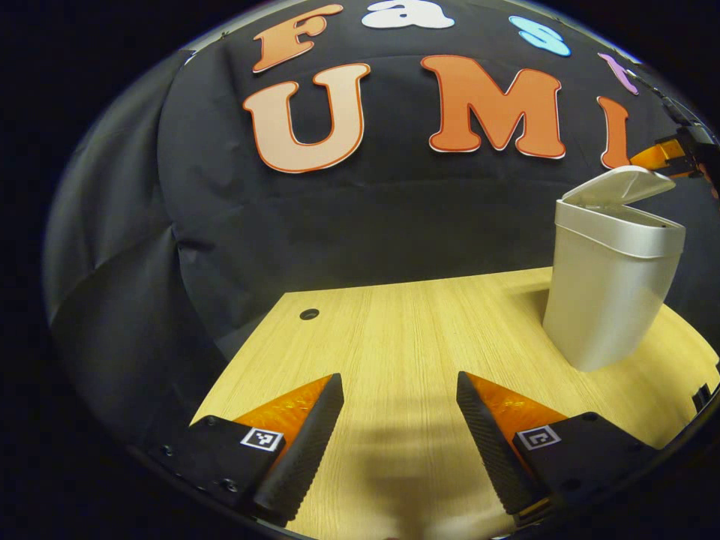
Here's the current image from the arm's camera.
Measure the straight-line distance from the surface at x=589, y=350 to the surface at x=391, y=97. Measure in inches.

25.8

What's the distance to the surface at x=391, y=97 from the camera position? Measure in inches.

15.3

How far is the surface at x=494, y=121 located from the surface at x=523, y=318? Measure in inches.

19.8

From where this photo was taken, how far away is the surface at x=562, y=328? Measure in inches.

11.5

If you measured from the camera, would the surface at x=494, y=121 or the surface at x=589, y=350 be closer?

surface at x=589, y=350

